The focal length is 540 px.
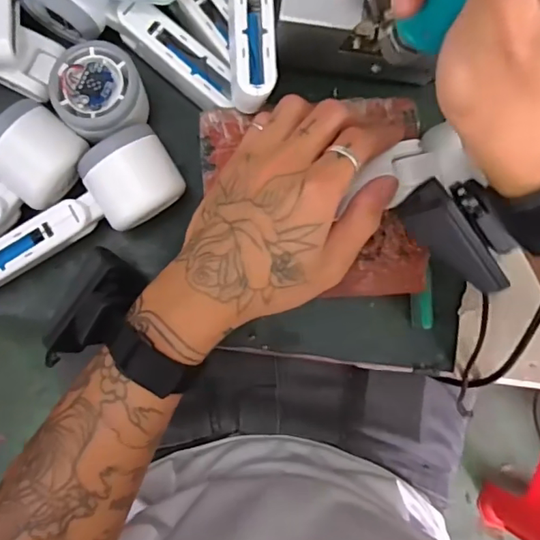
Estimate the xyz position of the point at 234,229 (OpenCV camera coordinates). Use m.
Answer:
(-0.023, -0.024, 0.305)

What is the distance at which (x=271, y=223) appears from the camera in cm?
30.0

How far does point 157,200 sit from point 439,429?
39.3 centimetres

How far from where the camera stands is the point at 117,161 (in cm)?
33.4

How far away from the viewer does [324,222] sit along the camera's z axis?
0.999 feet

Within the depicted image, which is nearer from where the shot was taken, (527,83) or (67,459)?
(527,83)

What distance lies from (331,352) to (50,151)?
0.800 feet

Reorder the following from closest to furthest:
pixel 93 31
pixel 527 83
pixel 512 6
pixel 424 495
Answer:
pixel 512 6, pixel 527 83, pixel 93 31, pixel 424 495

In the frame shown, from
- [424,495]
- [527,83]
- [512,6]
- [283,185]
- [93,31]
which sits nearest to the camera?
[512,6]

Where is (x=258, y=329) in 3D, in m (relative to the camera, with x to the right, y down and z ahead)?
(-0.012, 0.042, 0.399)

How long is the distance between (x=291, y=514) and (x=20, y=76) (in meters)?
0.36

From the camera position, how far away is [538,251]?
0.29 m

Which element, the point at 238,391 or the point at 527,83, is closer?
the point at 527,83

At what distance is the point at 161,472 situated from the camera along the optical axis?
1.652 ft

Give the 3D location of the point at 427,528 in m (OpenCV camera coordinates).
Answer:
(0.138, 0.235, 0.537)

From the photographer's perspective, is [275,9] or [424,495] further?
[424,495]

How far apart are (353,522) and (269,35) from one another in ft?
1.15

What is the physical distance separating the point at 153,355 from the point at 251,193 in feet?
0.36

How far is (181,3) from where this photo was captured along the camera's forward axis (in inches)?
13.39

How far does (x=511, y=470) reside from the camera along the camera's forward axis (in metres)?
1.21

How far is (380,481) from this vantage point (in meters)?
0.52

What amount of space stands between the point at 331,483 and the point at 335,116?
32.5cm

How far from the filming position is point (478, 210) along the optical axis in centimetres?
29.6
